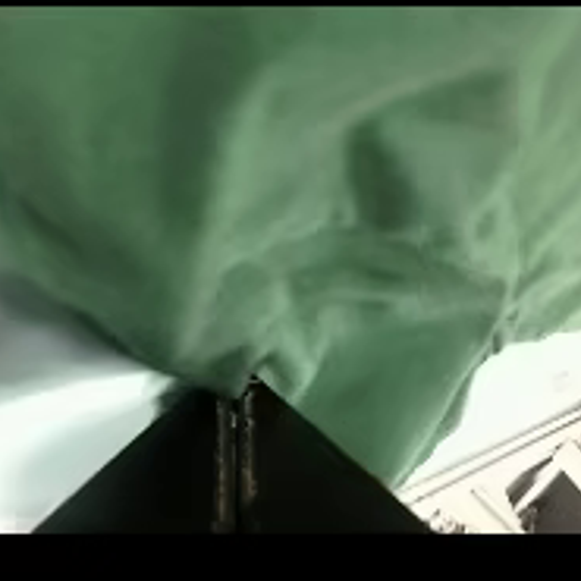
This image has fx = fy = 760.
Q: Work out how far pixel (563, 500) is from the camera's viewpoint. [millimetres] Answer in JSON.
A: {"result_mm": 570}
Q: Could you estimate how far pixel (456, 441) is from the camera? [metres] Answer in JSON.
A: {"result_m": 0.390}
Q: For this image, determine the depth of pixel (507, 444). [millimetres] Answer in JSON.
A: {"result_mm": 471}
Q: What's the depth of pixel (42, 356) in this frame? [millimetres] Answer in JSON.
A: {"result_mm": 137}
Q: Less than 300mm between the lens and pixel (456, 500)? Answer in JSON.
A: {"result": false}
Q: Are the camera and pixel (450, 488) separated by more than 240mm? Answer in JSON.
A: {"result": true}
